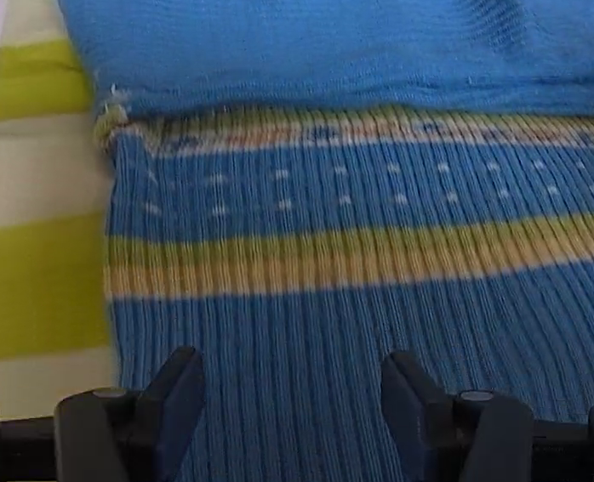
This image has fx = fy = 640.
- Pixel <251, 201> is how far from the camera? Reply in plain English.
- Relative to the camera, pixel <251, 201> sits at a depth of 0.222 meters.
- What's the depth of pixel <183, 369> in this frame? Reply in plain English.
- Pixel <183, 369> is at a depth of 0.125 meters.
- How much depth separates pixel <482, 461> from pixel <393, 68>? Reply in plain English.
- Depth-wise, pixel <393, 68> exceeds pixel <482, 461> by 0.178 meters.
